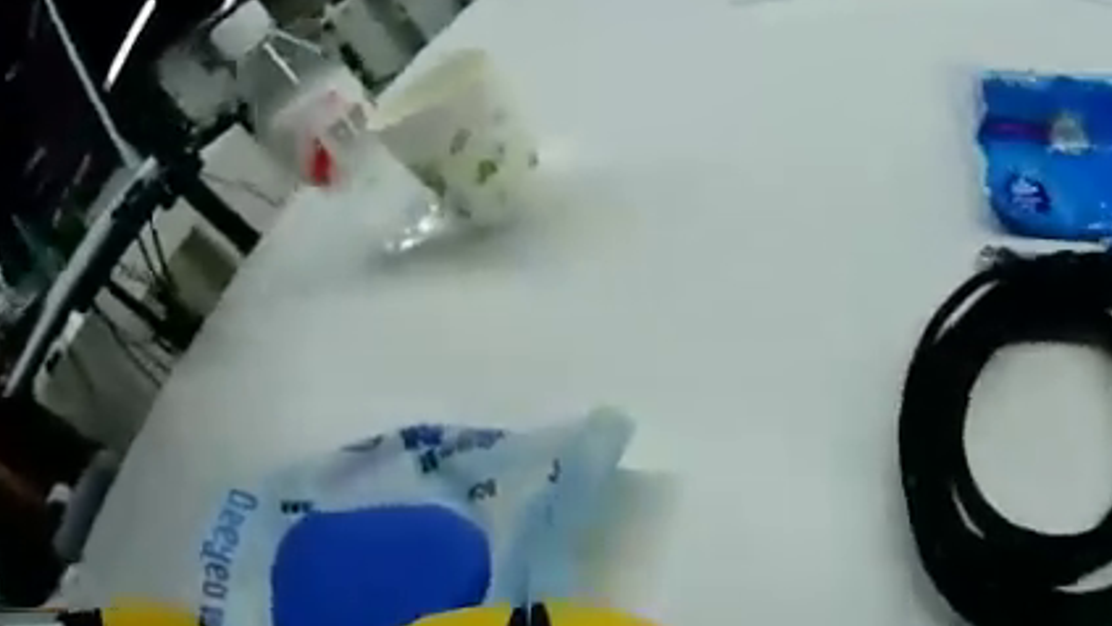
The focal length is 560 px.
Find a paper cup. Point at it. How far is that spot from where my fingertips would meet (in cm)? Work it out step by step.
Where the fingertips would meet: pixel (561, 564), depth ≈ 12.8 cm
Paper cup: pixel (450, 127), depth ≈ 24.4 cm
Forward = object depth − fingertip depth = 24.4 − 12.8 = 11.6 cm
Right of the fingertips ≈ -4.1 cm
Down from the fingertips ≈ -15.3 cm
Distance = √(forward² + right² + down²) = √(11.6² + (-4.1)² + (-15.3)²) = 19.6 cm
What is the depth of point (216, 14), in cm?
386.0
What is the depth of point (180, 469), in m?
0.347
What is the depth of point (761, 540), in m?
0.135
